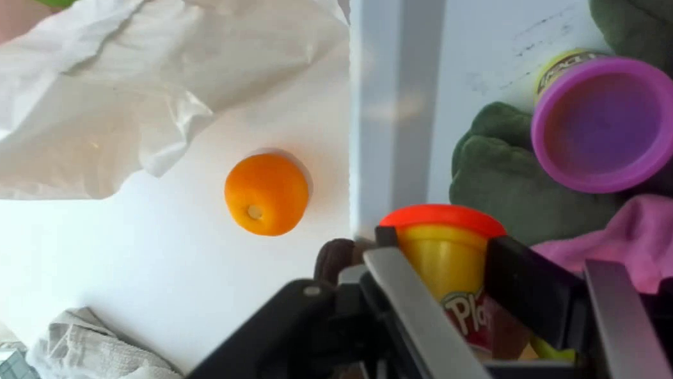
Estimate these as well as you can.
**Not the pixel distance, the real one: how far is point (553, 322) from the orange fruit at (267, 195)? I need it in cm.**
Approximately 31.4 cm

**Between the yellow can at (450, 273) and the purple-lidded tub at (608, 125), how far is it? I need it in cm.**
Approximately 8.8 cm

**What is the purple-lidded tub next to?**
The purple-lidded tub is next to dark green soft fabric.

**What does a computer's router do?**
Forwards data between networks

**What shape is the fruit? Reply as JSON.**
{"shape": "round"}

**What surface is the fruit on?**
A plain white surface

**How far is it from point (135, 96) over to point (23, 204)? I need it in cm.**
Approximately 44.7 cm

**Please report the distance between the lens and the purple-lidded tub at (608, 125). I need it in cm.**
Approximately 17.2 cm

